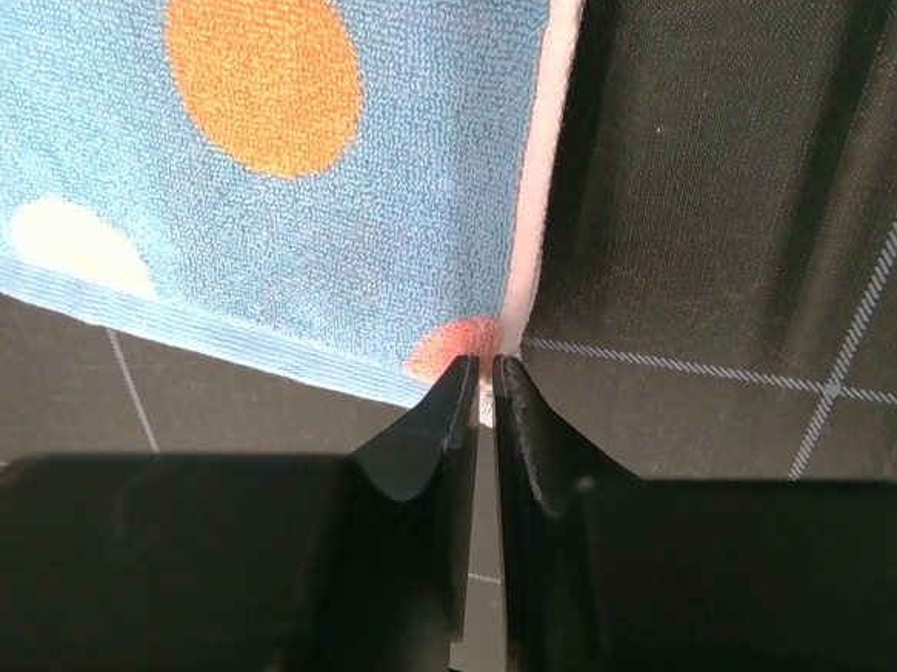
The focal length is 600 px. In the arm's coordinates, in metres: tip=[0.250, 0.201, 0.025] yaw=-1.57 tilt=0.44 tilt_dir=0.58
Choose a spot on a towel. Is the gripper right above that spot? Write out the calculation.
Towel: pixel (279, 142)
Going straight down, the gripper lands at: (491, 357)
Error right in the image ≈ -0.051 m
Error up in the image ≈ 0.052 m
Image right, in the arm's axes = (cos(yaw), sin(yaw)) = (cos(-1.57), sin(-1.57)) = (0.001, -1.000)
Image up, in the arm's axes = (-sin(yaw), cos(yaw)) = (1.000, 0.001)
Move = error right * image right + error up * image up = -0.051 * (0.001, -1.000) + 0.052 * (1.000, 0.001) = (0.052, 0.051) m
Target = tip + move = (0.250, 0.201) + (0.052, 0.051) = (0.302, 0.252) m
Distance to move = sqrt(0.052^2 + 0.051^2) = 0.073 m
Lined up (within 0.02 m)? 0.073 >= 0.02, so no
